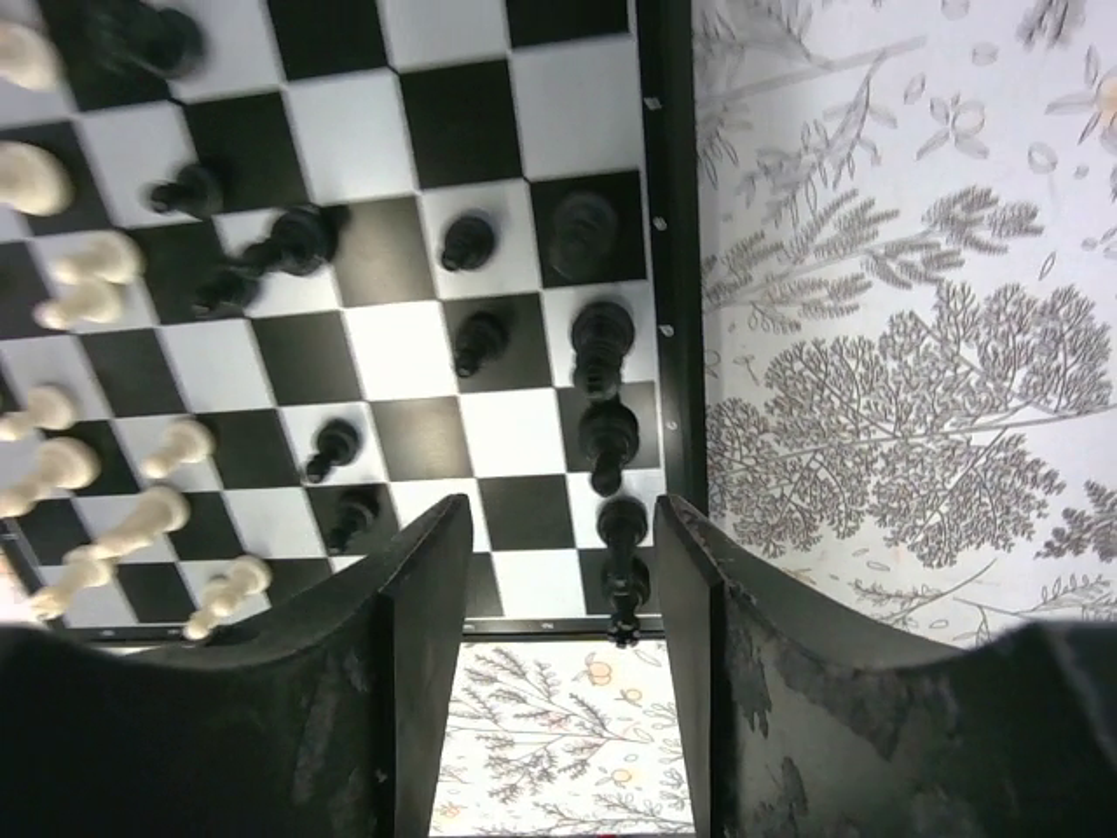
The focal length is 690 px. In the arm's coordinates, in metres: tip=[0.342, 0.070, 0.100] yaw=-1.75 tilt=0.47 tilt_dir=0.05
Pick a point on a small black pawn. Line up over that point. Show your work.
Small black pawn: at (472, 236)
Spot straight below the gripper: (587, 393)
Gap right in the image ≈ -0.030 m
Gap up in the image ≈ 0.050 m
Image right, in the arm's axes = (cos(yaw), sin(yaw)) = (cos(-1.75), sin(-1.75)) = (-0.178, -0.984)
Image up, in the arm's axes = (-sin(yaw), cos(yaw)) = (0.984, -0.178)
Move = gap right × image right + gap up × image up = -0.030 × (-0.178, -0.984) + 0.050 × (0.984, -0.178) = (0.055, 0.021) m
New position = tip + move = (0.342, 0.070) + (0.055, 0.021) = (0.397, 0.091) m
Distance to move = √(0.055² + 0.021²) = 0.059 m
Lined up to begin with (within 0.02 m)? 0.059 ≥ 0.02, so no
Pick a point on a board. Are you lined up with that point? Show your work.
Board: at (397, 114)
Spot straight below the gripper: (587, 393)
Gap right in the image ≈ -0.051 m
Gap up in the image ≈ 0.082 m
Image right, in the arm's axes = (cos(yaw), sin(yaw)) = (cos(-1.75), sin(-1.75)) = (-0.178, -0.984)
Image up, in the arm's axes = (-sin(yaw), cos(yaw)) = (0.984, -0.178)
Move = gap right × image right + gap up × image up = -0.051 × (-0.178, -0.984) + 0.082 × (0.984, -0.178) = (0.090, 0.036) m
New position = tip + move = (0.342, 0.070) + (0.090, 0.036) = (0.432, 0.106) m
Distance to move = √(0.090² + 0.036²) = 0.097 m
Lined up (within 0.02 m)? 0.097 ≥ 0.02, so no
